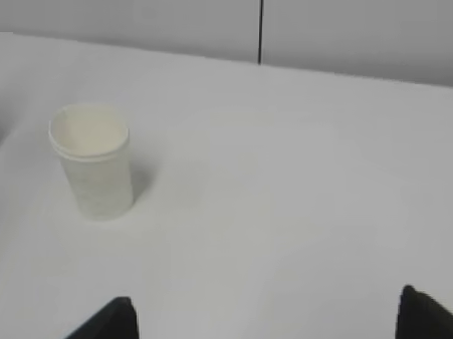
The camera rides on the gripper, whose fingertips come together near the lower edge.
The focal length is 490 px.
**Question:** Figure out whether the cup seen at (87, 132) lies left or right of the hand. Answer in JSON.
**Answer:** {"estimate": "left"}

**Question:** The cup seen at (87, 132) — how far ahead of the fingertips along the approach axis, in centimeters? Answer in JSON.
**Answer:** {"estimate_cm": 36.8}

